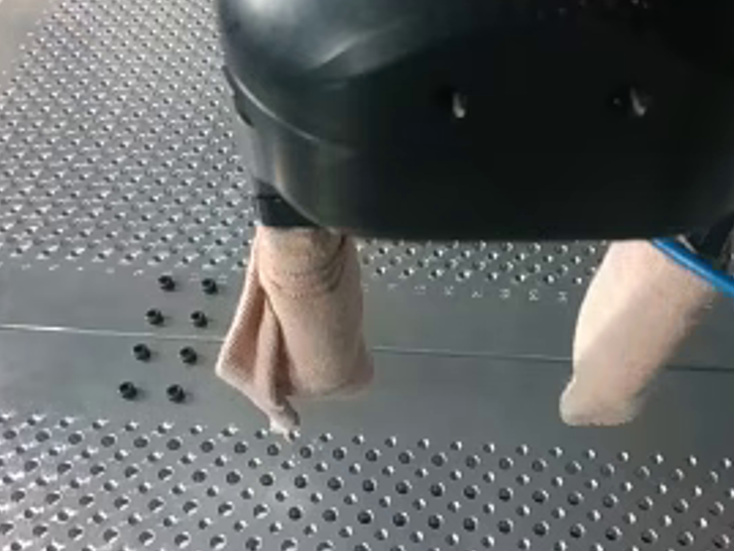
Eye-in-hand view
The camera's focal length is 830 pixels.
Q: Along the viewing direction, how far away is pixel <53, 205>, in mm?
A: 662
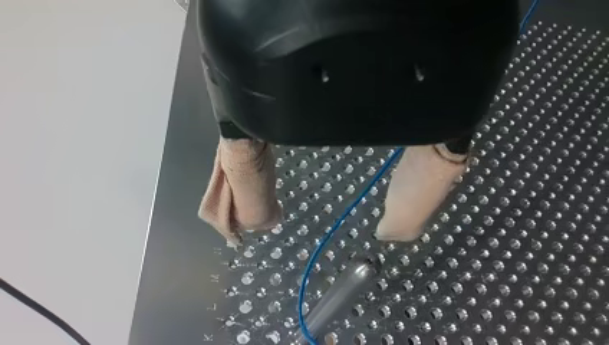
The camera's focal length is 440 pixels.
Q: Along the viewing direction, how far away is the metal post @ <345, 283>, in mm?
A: 176
